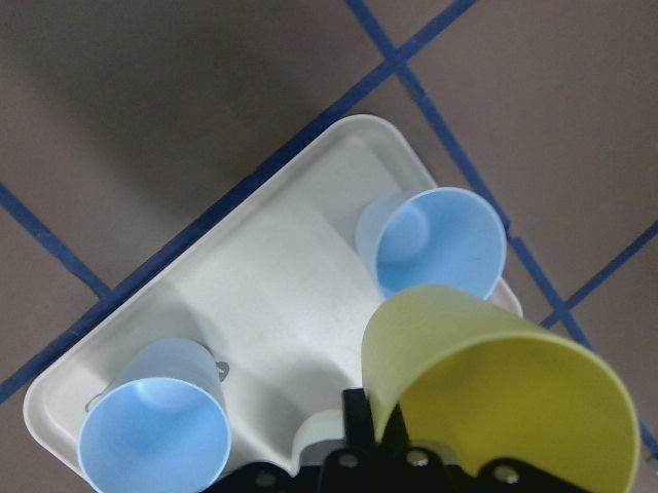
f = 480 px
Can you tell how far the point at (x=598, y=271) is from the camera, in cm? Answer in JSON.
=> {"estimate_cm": 38.7}
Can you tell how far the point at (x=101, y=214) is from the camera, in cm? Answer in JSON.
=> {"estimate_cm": 29.9}
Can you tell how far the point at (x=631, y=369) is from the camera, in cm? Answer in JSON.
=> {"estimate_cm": 41.5}
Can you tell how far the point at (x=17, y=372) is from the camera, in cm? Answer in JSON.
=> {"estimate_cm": 30.6}
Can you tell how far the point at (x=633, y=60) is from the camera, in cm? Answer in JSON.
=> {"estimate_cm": 35.4}
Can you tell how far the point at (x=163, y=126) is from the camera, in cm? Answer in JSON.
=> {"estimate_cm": 29.6}
